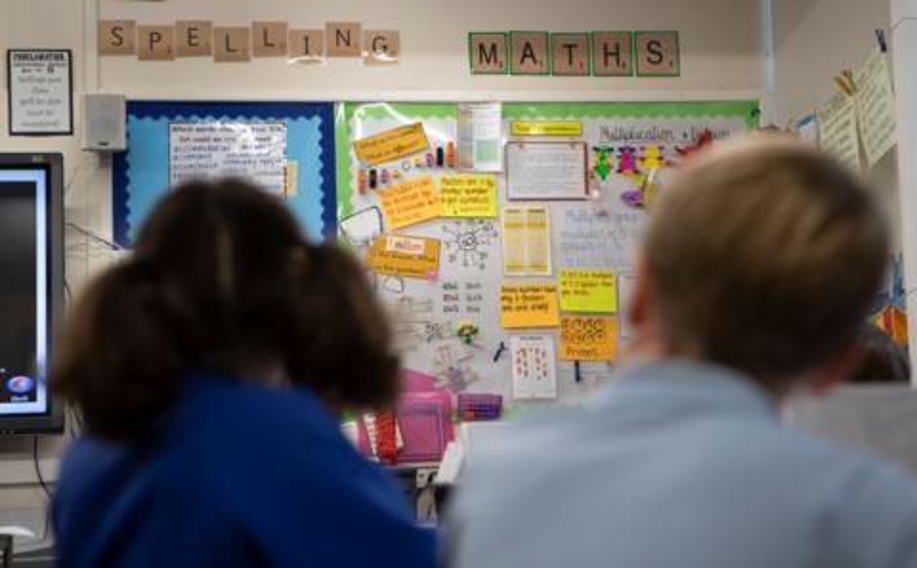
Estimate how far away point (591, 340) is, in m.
3.301
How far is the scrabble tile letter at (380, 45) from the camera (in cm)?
334.2
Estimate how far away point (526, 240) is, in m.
3.303
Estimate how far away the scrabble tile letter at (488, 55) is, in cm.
337.3
